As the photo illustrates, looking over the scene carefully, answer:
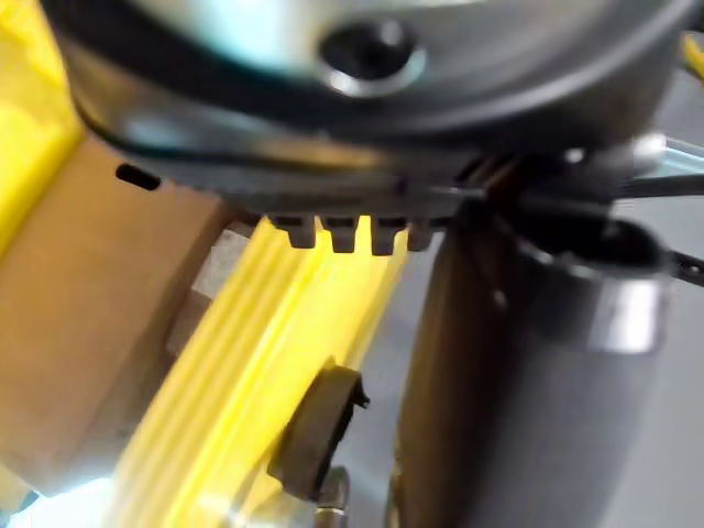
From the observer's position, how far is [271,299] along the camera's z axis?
0.663ft

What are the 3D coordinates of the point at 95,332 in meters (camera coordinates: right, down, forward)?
(-0.360, 0.066, 0.435)

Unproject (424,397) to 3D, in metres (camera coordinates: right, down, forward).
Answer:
(0.011, 0.022, 0.064)

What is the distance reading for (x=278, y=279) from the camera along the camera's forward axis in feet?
0.670

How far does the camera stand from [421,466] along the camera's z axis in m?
0.064

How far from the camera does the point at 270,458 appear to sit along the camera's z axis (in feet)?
1.009

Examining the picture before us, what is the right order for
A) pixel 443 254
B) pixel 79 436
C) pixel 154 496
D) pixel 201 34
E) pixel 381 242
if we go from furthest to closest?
pixel 79 436 → pixel 154 496 → pixel 381 242 → pixel 443 254 → pixel 201 34

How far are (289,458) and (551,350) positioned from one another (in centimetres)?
32.8

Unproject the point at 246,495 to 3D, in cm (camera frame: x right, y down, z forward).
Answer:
(-10.2, 18.1, 28.1)

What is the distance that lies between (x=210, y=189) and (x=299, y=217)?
37 millimetres

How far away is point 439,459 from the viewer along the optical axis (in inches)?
2.32

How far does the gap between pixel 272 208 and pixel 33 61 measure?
2.188 ft

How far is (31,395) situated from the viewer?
43.1 centimetres

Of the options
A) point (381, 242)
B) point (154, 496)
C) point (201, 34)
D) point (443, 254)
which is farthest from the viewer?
point (154, 496)

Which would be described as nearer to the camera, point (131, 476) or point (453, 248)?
point (453, 248)

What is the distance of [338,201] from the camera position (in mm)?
67

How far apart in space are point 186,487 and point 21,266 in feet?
1.687

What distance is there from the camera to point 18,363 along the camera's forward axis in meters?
0.444

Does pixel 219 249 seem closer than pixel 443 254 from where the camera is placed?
No

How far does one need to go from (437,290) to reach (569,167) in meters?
0.028

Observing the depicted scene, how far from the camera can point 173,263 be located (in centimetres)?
43.7
